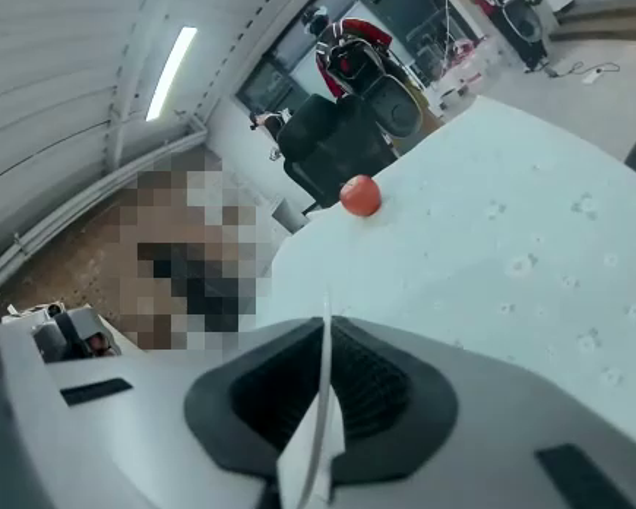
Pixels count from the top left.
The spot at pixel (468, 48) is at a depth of 175 cm.
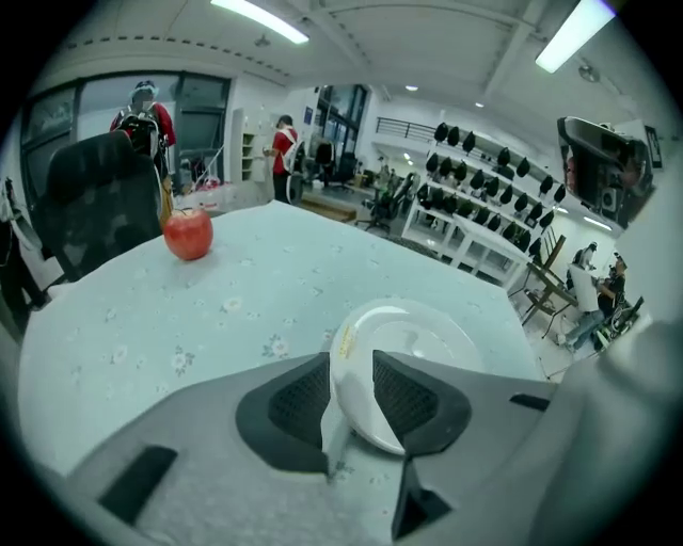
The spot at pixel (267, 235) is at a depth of 30 cm.
